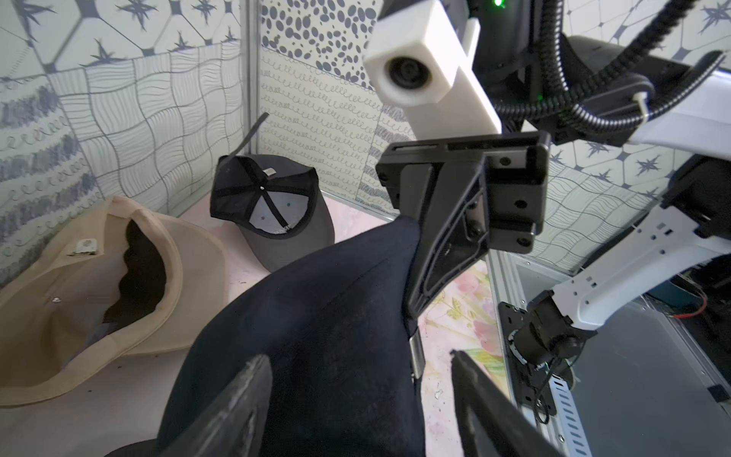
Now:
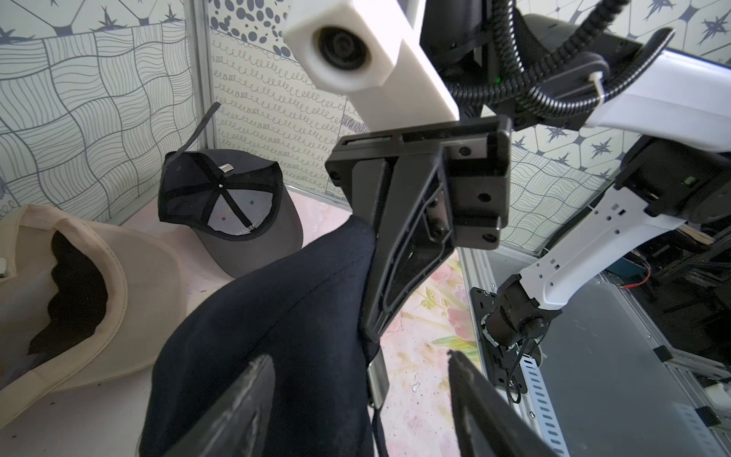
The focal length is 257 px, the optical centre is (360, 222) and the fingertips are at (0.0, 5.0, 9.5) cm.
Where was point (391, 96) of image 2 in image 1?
[442, 111]
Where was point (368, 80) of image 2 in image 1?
[426, 98]
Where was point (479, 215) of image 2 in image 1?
[515, 220]
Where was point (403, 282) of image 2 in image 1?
[440, 273]
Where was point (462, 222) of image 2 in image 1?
[498, 226]
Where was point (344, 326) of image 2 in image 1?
[389, 304]
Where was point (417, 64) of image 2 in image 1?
[468, 85]
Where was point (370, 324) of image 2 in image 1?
[412, 303]
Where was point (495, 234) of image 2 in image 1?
[530, 239]
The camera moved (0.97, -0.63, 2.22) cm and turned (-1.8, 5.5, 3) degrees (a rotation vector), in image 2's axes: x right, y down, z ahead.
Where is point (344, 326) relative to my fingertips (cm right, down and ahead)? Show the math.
In image 1: (389, 304)
Lens distortion: small
Corrected for the turn = (389, 304) rotated by (1.8, -5.5, -3) degrees = (368, 294)
Disparity in y = 294 − 326 = -32 px
Pixels from centre = 294 − 222 = 72 px
Depth = (focal length × move down − pixels from centre × move ahead) / disparity = (257 × (-0.63) − 72 × 2.22) / (-32) = (-161.91 − 159.84) / (-32) = -321.75 / (-32) = 10.1 cm
Right of the camera ≈ -0.6 cm
Down from the camera ≈ 3.9 cm
Offset = (right, down, depth) − fingertips = (-0.6, 3.9, 10.1) − (0.0, 5.0, 9.5) = (-0.6, -1.1, 0.6) cm
Would the fingertips close on that exact spot? maybe
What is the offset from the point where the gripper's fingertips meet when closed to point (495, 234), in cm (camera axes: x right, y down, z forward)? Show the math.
In image 1: (530, 239)
Lens distortion: small
Corrected for the turn = (530, 239) rotated by (1.8, -5.5, -3) degrees = (497, 222)
Disparity in y = 222 − 234 = -12 px
Pixels from centre = 222 − 222 = 0 px
Depth = (focal length × move down − pixels from centre × move ahead) / disparity = (257 × (-0.63) − 0 × 2.22) / (-12) = (-161.91 − 0) / (-12) = -161.91 / (-12) = 13.5 cm
Right of the camera = (x − centre x) × depth / focal length = (495 − 360) × 13.5 / 257 = 7.1 cm
Down from the camera = (y − centre y) × depth / focal length = (234 − 222) × 13.5 / 257 = 0.6 cm
Offset = (right, down, depth) − fingertips = (7.1, 0.6, 13.5) − (0.0, 5.0, 9.5) = (7.1, -4.4, 4.0) cm
Would the fingertips close on that exact spot? no
